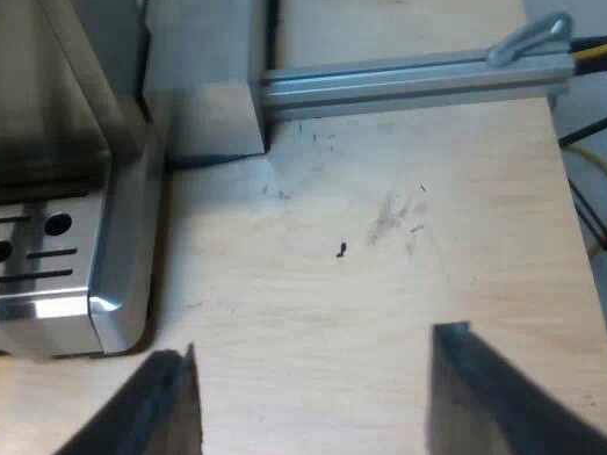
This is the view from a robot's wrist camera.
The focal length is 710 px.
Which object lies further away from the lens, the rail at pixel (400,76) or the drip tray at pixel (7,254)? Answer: The rail is the farther one.
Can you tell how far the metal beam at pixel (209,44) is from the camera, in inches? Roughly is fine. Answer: 21 in.
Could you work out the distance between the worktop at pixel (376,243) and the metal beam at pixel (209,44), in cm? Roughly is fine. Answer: I'd say 19 cm.
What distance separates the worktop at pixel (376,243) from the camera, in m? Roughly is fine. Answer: The worktop at pixel (376,243) sits about 0.50 m away.
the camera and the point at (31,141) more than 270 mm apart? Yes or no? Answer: Yes
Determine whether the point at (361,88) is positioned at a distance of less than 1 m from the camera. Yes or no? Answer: Yes
